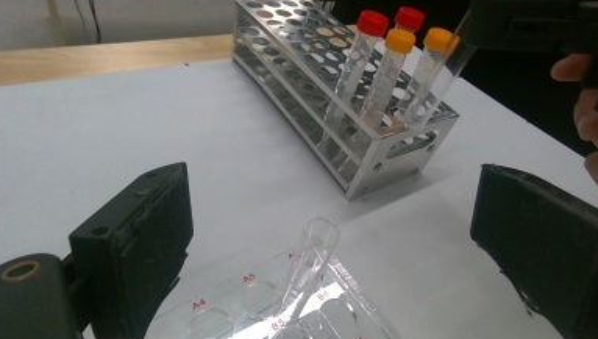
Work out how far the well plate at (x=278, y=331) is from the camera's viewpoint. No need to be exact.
about 14 cm
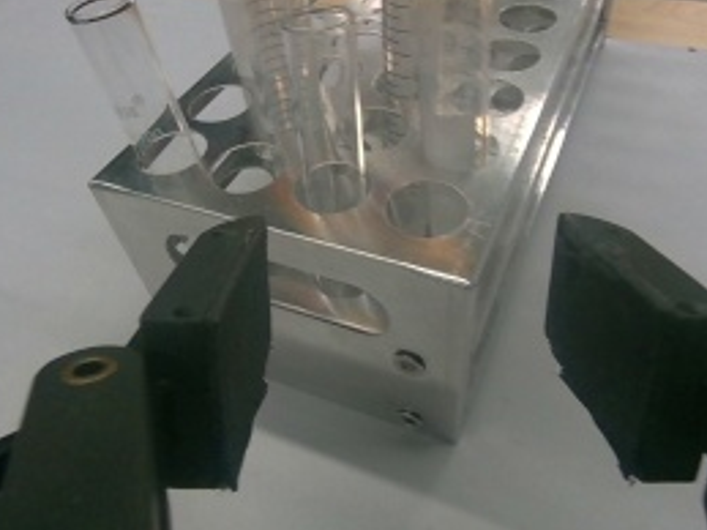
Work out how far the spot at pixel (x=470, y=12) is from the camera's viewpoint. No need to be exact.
about 12 cm
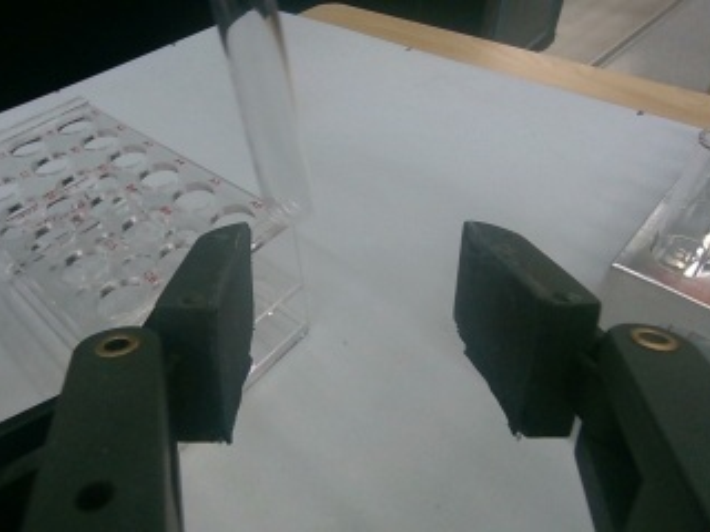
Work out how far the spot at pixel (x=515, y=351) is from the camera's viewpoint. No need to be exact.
about 8 cm
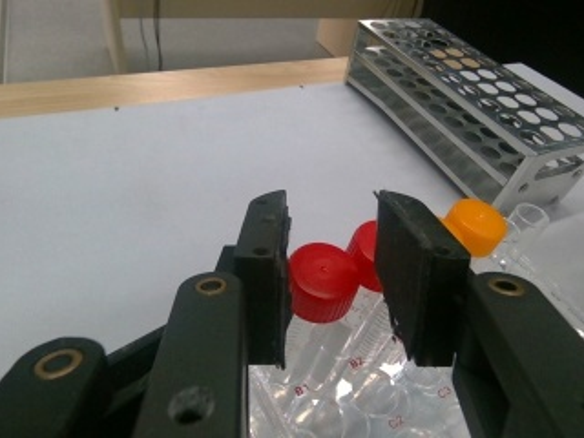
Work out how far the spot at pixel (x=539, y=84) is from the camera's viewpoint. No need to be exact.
about 56 cm
